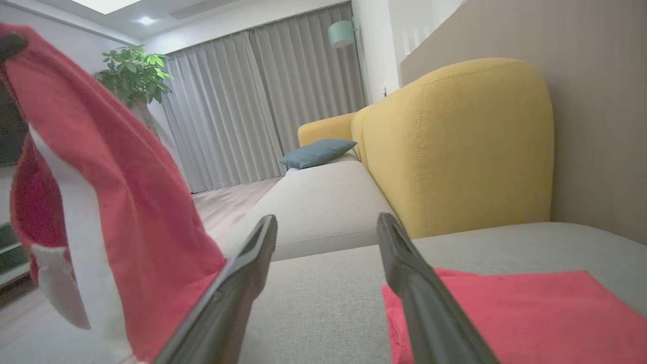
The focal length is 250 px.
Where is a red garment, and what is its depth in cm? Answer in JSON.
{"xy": [549, 317], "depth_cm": 20.8}
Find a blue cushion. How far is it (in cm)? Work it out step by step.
Pixel: (317, 153)
Endpoints: (286, 165), (351, 141)
Size in the image = sqrt((351 - 286)^2 + (165 - 141)^2) = 69 px
True size: about 52.0 cm
Depth = focal length * true size / size in the image = 250 * 52.0 / 69 = 188.4 cm
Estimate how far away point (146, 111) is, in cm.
311.2
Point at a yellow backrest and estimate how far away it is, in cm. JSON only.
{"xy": [452, 138], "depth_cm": 50.6}
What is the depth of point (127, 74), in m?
2.78
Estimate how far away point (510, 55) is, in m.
0.61
